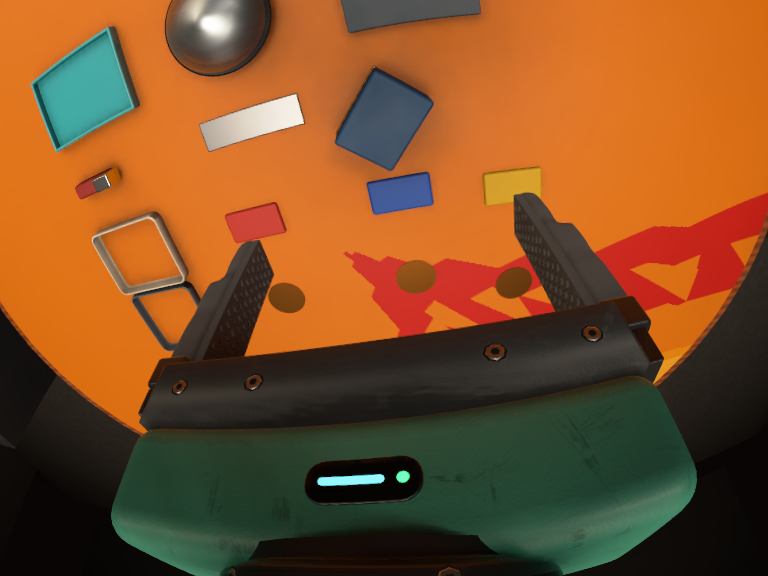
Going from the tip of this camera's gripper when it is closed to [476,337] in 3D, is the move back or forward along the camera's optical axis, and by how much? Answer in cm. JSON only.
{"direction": "back", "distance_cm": 8.8}

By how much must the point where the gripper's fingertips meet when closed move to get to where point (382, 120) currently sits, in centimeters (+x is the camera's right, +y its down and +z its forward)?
(-0.2, -10.9, 12.0)

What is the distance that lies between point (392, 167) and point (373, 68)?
86 mm

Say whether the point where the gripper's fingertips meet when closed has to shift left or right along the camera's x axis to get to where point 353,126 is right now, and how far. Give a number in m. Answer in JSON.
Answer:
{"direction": "left", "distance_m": 0.025}

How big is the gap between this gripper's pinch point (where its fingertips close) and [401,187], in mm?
199

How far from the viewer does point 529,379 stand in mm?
64

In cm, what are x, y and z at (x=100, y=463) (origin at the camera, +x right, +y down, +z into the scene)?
(-250.6, 155.2, 248.6)

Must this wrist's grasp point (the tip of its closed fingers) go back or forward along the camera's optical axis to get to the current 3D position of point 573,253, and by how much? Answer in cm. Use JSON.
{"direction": "back", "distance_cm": 5.3}

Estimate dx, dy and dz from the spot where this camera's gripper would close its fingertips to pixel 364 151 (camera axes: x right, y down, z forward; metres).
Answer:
(-0.017, -0.088, 0.136)

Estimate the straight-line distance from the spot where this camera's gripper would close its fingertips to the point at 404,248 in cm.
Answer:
23.2

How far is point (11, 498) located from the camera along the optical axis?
245.1 centimetres

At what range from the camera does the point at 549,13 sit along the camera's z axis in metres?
0.248

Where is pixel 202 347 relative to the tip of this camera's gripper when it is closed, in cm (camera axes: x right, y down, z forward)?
(-5.9, 4.2, -5.2)

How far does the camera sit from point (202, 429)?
0.072 metres

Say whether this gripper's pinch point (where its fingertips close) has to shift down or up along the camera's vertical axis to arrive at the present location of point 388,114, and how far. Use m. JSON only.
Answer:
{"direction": "up", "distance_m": 0.113}

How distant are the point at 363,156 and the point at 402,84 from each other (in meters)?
0.068

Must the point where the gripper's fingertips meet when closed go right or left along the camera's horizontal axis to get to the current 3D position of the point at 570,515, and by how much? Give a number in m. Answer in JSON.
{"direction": "right", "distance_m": 0.025}

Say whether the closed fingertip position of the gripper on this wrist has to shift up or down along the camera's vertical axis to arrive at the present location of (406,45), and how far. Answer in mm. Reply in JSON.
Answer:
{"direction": "up", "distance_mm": 178}

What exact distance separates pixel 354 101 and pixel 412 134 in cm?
5.7

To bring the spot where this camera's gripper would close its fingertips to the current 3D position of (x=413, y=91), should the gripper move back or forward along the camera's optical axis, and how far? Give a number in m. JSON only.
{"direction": "forward", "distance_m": 0.106}
